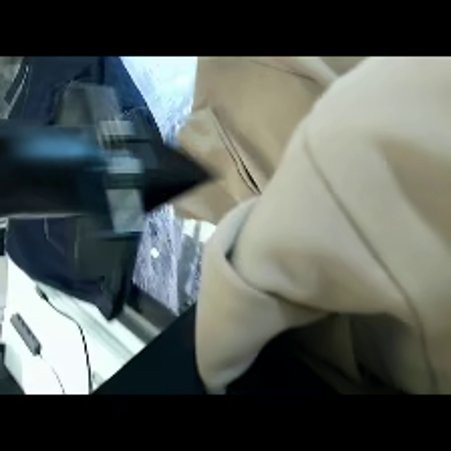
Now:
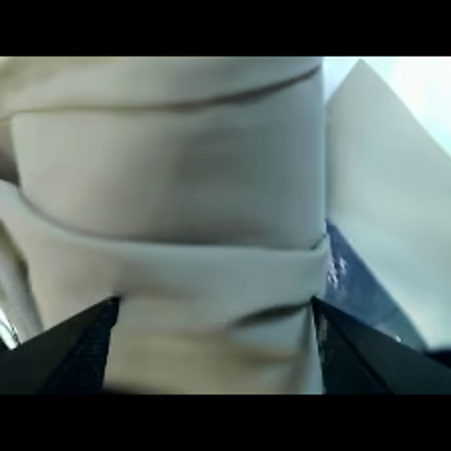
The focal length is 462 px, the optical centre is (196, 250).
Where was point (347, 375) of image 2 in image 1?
on the gripper
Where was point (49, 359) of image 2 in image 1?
on the gripper
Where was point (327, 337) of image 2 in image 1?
on the gripper
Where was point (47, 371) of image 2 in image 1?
on the gripper
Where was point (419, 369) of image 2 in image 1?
on the gripper
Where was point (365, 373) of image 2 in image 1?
on the gripper
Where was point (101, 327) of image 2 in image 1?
on the gripper
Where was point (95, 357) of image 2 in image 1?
on the gripper
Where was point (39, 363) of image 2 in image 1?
on the gripper
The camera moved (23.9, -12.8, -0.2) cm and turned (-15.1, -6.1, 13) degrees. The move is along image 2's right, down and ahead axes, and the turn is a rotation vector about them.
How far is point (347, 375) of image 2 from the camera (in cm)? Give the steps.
In image 1: it moves with the camera, so can't triangulate
Depth by eye: about 13.6 cm
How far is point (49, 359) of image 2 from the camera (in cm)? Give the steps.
In image 1: it moves with the camera, so can't triangulate
Depth by eye: about 11.7 cm
